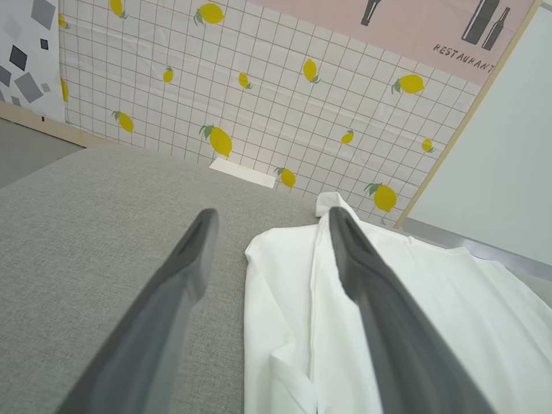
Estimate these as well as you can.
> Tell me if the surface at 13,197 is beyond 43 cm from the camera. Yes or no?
no
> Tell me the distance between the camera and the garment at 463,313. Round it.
approx. 34 cm
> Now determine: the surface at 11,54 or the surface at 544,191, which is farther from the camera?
the surface at 544,191
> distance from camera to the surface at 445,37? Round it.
approx. 71 cm
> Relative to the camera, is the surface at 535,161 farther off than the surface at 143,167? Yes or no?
yes
